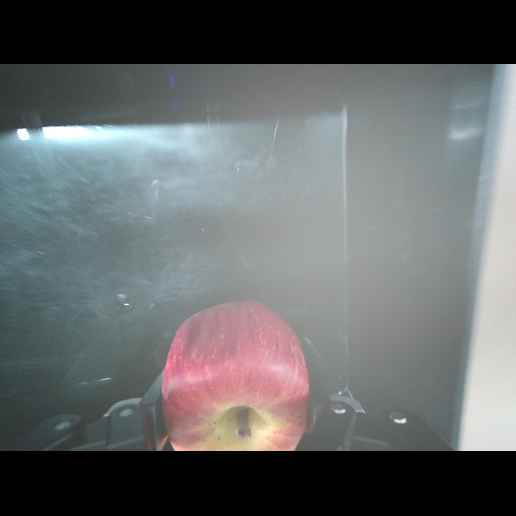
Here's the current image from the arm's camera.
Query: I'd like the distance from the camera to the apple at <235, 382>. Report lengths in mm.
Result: 115 millimetres, roughly.
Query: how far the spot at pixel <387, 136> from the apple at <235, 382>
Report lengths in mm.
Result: ~134 millimetres
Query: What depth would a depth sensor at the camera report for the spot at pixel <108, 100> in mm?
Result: Estimated at 159 millimetres.
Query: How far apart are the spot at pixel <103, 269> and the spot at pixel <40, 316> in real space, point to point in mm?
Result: They're about 48 millimetres apart.
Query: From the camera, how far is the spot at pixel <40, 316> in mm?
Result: Estimated at 189 millimetres.
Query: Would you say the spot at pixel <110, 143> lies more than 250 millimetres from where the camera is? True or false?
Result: False
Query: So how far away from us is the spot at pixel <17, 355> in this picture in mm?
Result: Close to 193 millimetres.
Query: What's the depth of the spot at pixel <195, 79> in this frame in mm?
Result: 145 millimetres, roughly.
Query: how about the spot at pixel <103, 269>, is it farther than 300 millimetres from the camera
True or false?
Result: False
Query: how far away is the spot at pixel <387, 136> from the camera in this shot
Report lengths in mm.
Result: About 154 millimetres from the camera.
